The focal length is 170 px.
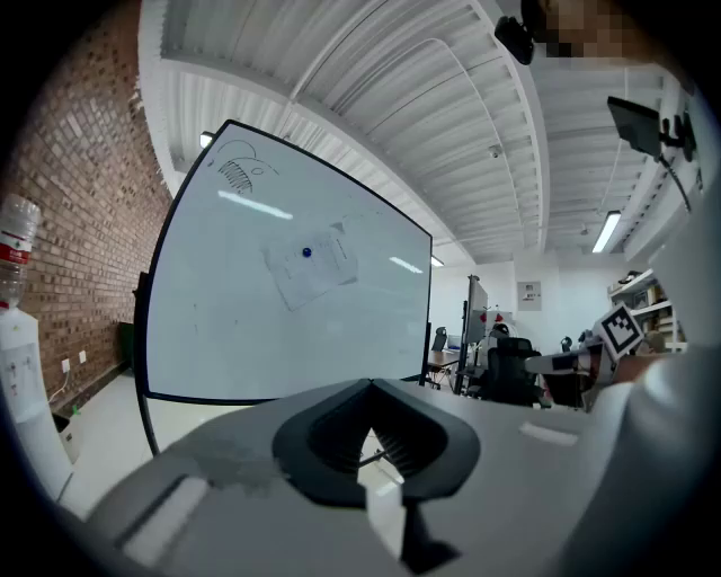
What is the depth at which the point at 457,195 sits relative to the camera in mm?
1754

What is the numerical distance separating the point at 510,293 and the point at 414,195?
2.420 metres

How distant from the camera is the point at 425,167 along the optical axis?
152.5cm

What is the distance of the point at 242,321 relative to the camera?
0.422 m

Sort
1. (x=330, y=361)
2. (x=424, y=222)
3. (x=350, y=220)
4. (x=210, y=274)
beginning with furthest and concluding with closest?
(x=424, y=222), (x=350, y=220), (x=330, y=361), (x=210, y=274)

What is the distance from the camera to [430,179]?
1.665 metres

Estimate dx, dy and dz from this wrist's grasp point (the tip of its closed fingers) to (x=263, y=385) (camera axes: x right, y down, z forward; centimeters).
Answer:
(-31.2, 24.1, 32.7)

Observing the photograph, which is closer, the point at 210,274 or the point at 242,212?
the point at 210,274

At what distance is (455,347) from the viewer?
2411 mm

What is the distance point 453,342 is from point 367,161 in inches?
109.52

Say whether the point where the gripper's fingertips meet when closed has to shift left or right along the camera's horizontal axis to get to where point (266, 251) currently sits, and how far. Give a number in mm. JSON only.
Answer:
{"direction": "left", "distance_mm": 300}

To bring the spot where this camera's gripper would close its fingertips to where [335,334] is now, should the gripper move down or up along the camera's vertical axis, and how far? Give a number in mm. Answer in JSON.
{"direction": "down", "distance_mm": 107}

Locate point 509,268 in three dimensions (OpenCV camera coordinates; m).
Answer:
(2.707, -0.390, 2.541)

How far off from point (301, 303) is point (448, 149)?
187.6 centimetres

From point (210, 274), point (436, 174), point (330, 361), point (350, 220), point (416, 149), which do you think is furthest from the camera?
point (436, 174)

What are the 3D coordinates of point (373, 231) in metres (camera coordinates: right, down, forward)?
(0.050, -0.262, 0.739)

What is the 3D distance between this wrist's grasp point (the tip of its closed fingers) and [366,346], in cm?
60.1

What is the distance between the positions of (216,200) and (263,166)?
0.649 feet

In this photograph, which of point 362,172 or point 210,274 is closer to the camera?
point 210,274

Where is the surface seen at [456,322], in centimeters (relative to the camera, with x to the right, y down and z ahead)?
(172.6, 60.4, 285.1)

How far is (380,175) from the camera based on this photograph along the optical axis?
1.781 meters

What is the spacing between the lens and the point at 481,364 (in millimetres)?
1908

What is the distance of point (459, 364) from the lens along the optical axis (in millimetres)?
1668

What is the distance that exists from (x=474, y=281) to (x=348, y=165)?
1893 mm

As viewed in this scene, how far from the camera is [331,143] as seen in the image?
1.459m

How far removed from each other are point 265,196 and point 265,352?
49.1cm

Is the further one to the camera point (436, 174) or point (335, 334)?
point (436, 174)
